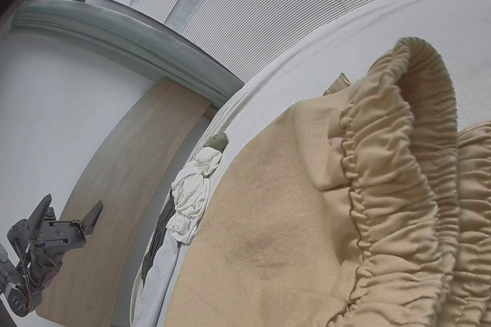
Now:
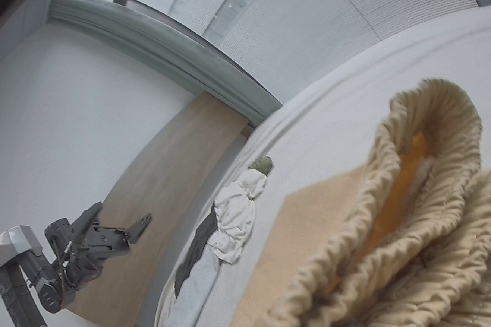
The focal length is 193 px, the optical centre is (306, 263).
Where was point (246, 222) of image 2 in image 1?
[199, 200]
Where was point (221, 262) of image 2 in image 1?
[179, 244]
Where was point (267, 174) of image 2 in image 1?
[222, 150]
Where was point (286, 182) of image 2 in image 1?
[237, 154]
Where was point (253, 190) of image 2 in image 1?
[208, 168]
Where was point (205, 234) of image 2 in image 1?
[165, 219]
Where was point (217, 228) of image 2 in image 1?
[175, 211]
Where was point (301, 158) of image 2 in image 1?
[252, 129]
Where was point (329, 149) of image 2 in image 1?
[276, 114]
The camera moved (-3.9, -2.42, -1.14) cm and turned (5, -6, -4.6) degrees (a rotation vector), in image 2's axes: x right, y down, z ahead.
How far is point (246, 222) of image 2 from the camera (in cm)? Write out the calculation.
Same point in image 1: (199, 200)
Lens distortion: too large to triangulate
Estimated depth ≈ 37.9 cm
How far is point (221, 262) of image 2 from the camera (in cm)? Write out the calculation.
Same point in image 1: (179, 244)
Lens distortion: too large to triangulate
Estimated depth ≈ 41.8 cm
